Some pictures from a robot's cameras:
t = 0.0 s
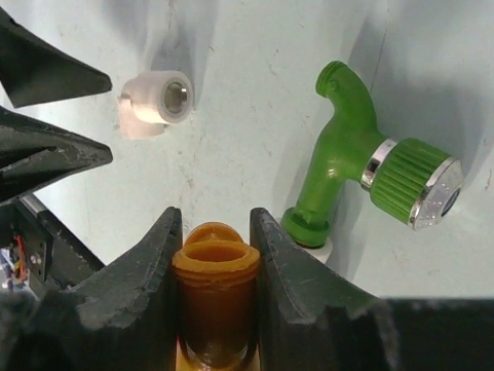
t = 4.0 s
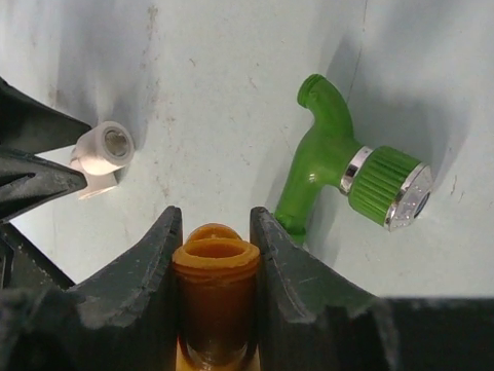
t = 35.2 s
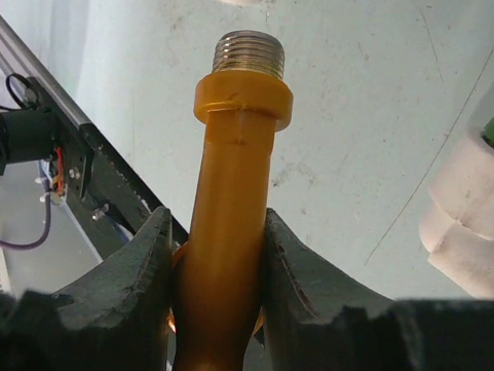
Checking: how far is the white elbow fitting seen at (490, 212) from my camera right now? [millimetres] roughly 164 mm
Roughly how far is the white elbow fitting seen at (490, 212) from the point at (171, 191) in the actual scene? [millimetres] roughly 262 mm
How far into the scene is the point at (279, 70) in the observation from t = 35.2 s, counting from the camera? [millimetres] roughly 120 mm
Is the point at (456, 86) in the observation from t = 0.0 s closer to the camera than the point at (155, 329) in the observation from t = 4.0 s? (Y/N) N
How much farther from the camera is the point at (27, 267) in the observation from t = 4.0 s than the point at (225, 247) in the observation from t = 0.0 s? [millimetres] 354 mm
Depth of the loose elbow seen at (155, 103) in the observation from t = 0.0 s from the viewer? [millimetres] roughly 297 mm
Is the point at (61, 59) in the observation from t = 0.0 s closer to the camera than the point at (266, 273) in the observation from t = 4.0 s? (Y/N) N
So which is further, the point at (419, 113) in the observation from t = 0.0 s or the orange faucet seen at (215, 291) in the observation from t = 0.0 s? the point at (419, 113) in the observation from t = 0.0 s
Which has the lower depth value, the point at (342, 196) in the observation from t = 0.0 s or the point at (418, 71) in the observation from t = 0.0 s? the point at (418, 71) in the observation from t = 0.0 s
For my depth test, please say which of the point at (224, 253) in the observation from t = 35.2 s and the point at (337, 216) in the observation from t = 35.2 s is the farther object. the point at (337, 216) in the observation from t = 35.2 s
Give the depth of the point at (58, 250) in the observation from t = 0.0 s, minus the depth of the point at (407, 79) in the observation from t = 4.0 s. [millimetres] 267 mm
